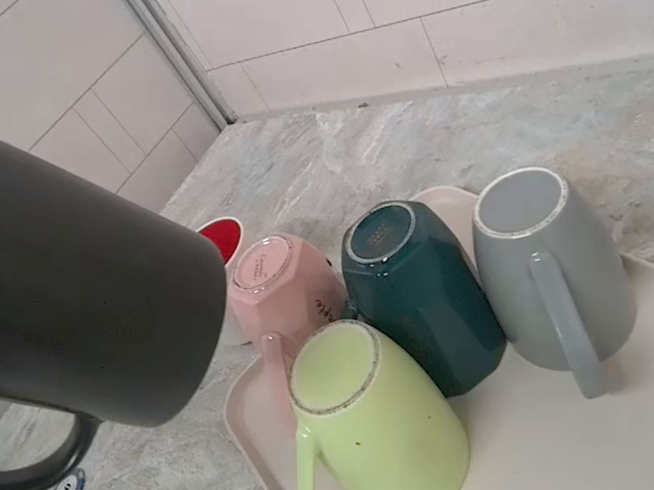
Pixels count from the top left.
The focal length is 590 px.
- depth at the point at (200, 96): 91 cm
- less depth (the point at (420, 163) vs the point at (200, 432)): The point at (200, 432)
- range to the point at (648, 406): 33 cm
